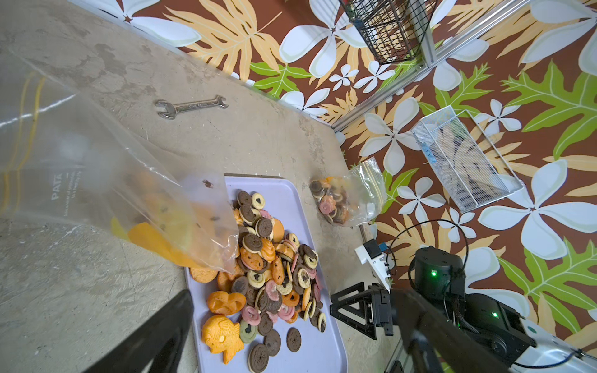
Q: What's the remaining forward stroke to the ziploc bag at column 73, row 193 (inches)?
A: That'd be 5.1 inches.
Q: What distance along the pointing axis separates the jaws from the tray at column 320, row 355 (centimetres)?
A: The tray at column 320, row 355: 14.4 centimetres.
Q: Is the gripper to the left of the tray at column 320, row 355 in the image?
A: yes
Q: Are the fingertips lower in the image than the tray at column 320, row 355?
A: No.
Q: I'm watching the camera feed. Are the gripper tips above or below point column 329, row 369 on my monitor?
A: The gripper tips appear above point column 329, row 369 in the image.
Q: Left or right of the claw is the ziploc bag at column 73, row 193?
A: Going by the photo, left.
